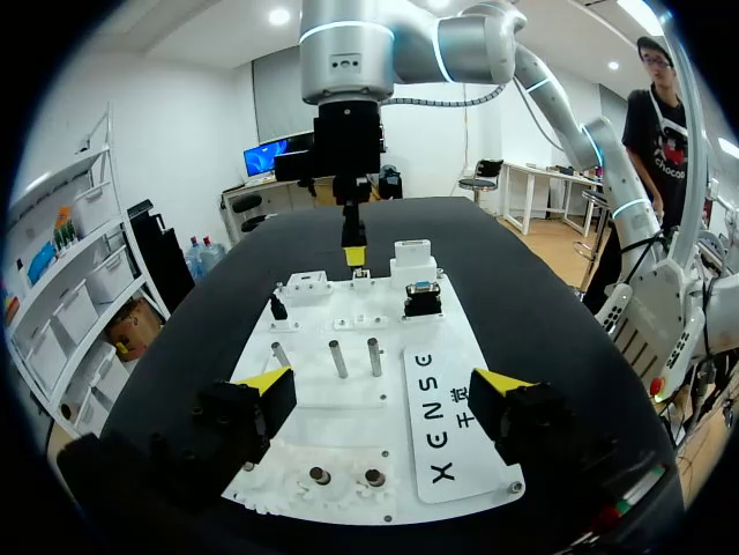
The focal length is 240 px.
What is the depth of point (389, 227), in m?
0.545
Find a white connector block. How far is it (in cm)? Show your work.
Pixel: (413, 265)
Edges: (391, 265), (436, 261)
Apparent size = √((436 - 391)² + (265 - 261)²) = 45 px
True size ≈ 5.8 cm
Distance from the camera = focal length · true size / apparent size = 240 · 5.8 / 45 = 30.9 cm
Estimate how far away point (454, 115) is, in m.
2.384
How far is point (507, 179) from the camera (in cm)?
239.1
